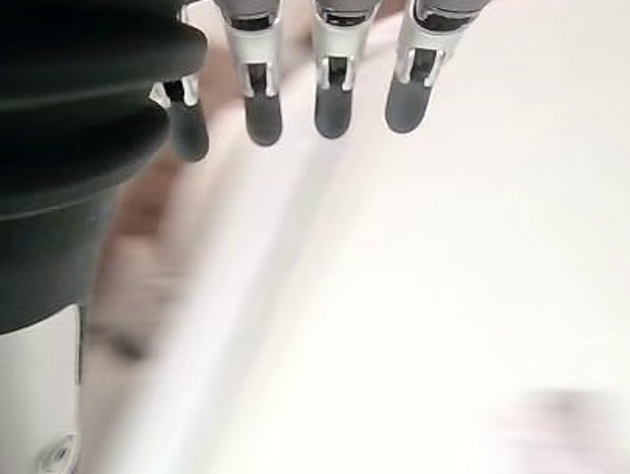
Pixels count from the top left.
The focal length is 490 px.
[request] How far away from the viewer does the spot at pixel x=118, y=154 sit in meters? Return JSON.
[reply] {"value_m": 0.059}
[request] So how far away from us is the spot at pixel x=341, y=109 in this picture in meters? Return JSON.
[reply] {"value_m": 0.186}
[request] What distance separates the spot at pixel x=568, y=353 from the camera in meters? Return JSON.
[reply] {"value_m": 0.364}
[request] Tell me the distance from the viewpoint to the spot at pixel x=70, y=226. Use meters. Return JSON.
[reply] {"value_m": 0.060}
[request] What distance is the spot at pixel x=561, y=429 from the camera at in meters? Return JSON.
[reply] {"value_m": 0.348}
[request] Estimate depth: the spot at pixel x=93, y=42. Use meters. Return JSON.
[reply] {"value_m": 0.049}
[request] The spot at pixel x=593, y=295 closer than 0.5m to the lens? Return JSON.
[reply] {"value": true}
